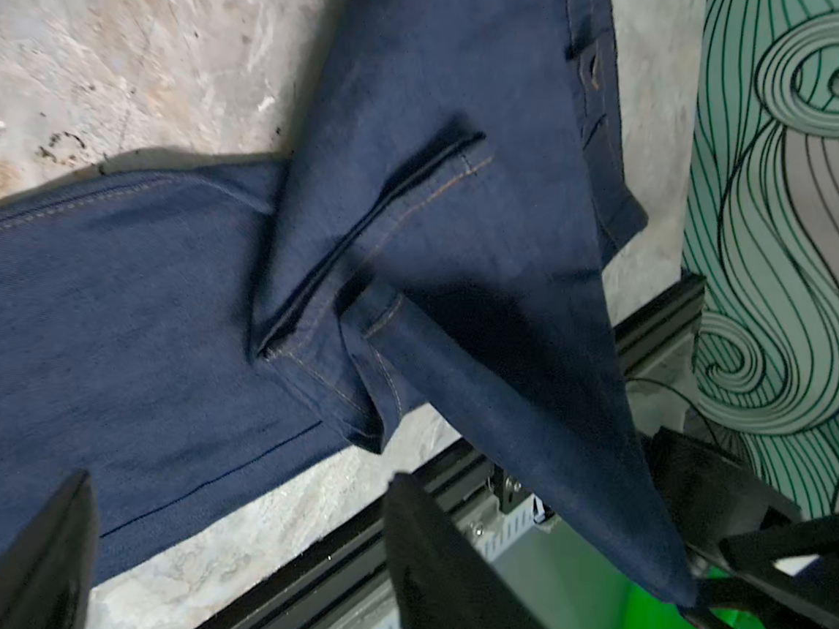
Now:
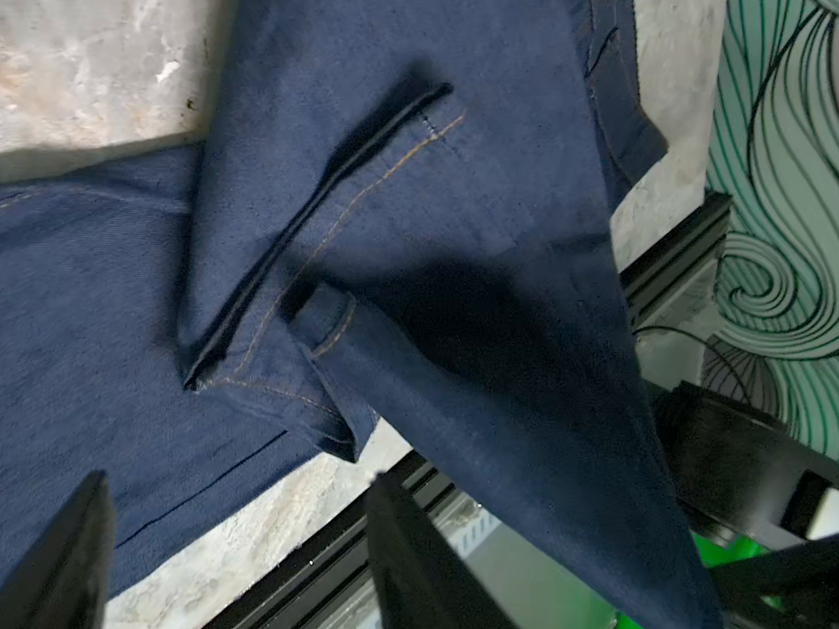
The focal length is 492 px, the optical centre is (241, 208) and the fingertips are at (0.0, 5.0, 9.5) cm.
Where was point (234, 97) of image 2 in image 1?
[320, 126]
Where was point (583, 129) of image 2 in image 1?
[581, 180]
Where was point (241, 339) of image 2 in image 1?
[307, 317]
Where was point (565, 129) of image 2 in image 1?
[567, 179]
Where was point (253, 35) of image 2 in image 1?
[339, 82]
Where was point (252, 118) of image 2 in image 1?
[333, 142]
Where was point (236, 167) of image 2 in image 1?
[317, 178]
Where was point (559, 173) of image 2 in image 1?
[561, 214]
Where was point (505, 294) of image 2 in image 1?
[516, 314]
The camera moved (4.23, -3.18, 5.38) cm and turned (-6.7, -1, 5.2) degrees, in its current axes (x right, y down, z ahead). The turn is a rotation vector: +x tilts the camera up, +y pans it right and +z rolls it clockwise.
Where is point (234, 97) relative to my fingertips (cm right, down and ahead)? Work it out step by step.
In image 1: (320, 126)
Lens distortion: small
Corrected for the turn = (320, 126) rotated by (6.7, 1, -5.2) degrees = (320, 58)
Disparity in x = 320 - 234 = 86 px
Pixels from centre = 320 - 241 = 79 px
Depth = (focal length × move right - pixels from centre × move ahead) / disparity = (492 × 4.23 - 79 × 5.38) / 86 = (2081.16 - 425.02) / 86 = 1656.14 / 86 = 19.3 cm
Right of the camera ≈ -0.3 cm
Down from the camera ≈ -4.1 cm
Offset = (right, down, depth) - fingertips = (-0.3, -4.1, 19.3) - (0.0, 5.0, 9.5) = (-0.3, -9.1, 9.8) cm
Between the fingers? no
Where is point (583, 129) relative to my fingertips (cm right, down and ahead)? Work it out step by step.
In image 1: (581, 180)
Lens distortion: small
Corrected for the turn = (581, 180) rotated by (6.7, 1, -5.2) degrees = (593, 89)
Disparity in y = 89 - 129 = -40 px
Pixels from centre = 89 - 208 = -119 px
Depth = (focal length × move down - pixels from centre × move ahead) / disparity = (492 × (-3.18) - (-119) × 5.38) / (-40) = (-1564.56 - (-640.22)) / (-40) = -924.34 / (-40) = 23.1 cm
Right of the camera ≈ 16.1 cm
Down from the camera ≈ -3.5 cm
Offset = (right, down, depth) - fingertips = (16.1, -3.5, 23.1) - (0.0, 5.0, 9.5) = (16.1, -8.5, 13.6) cm
Between the fingers? no
